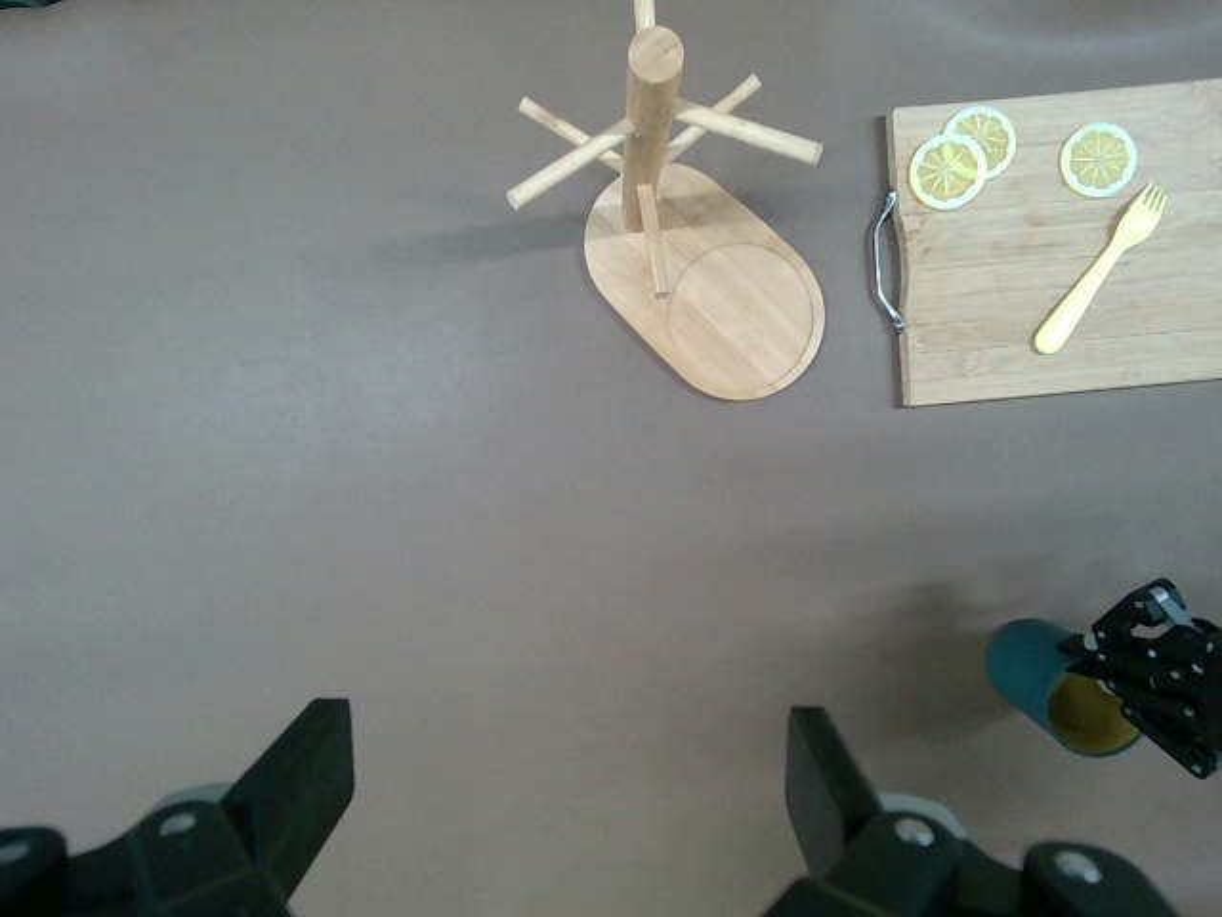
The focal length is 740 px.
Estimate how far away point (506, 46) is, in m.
0.60
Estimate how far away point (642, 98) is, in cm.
34.4
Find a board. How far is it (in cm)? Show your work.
Position in the image: (986, 266)
Endpoints: (1049, 97), (1074, 390)
Apparent size = √((1074 - 1049)² + (390 - 97)²) = 294 px
Actual size ≈ 23.5 cm
Depth = focal length · actual size / apparent size = 740 · 23.5 / 294 = 59.1 cm
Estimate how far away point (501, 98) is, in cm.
60.1
